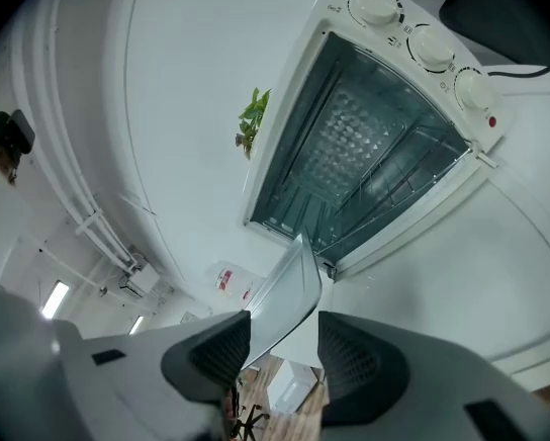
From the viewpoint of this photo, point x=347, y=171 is 41.3 centimetres away.
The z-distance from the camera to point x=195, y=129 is 66.3 centimetres.
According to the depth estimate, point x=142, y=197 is 127.6 centimetres from the camera.
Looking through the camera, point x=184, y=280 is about 276.6 centimetres away.
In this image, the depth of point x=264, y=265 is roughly 123.9 centimetres.
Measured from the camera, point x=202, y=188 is 91.2 centimetres away.
